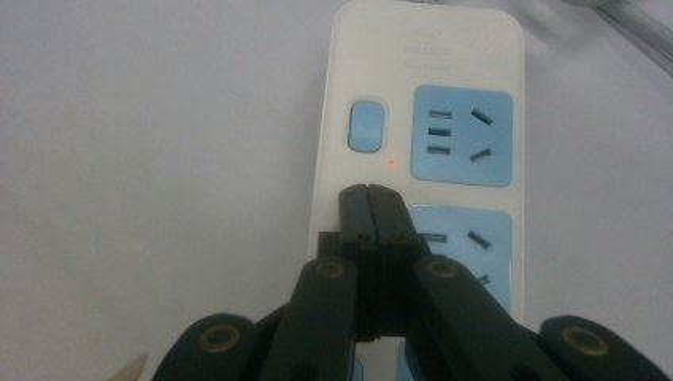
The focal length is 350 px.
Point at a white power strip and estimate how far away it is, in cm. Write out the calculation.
Position in the image: (421, 134)
Endpoints: (319, 146), (523, 167)
Size in pixels = sqrt((523 - 319)^2 + (167 - 146)^2) = 205 px
Actual size: about 6.9 cm
Depth = focal length * actual size / size in pixels = 350 * 6.9 / 205 = 11.8 cm
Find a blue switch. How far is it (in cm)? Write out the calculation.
Position in the image: (365, 134)
Endpoints: (364, 152), (368, 103)
Size in pixels = sqrt((368 - 364)^2 + (152 - 103)^2) = 49 px
Actual size: about 1.8 cm
Depth = focal length * actual size / size in pixels = 350 * 1.8 / 49 = 12.9 cm
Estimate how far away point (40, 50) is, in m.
0.156
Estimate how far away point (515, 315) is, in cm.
10.7
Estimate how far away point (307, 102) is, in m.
0.151
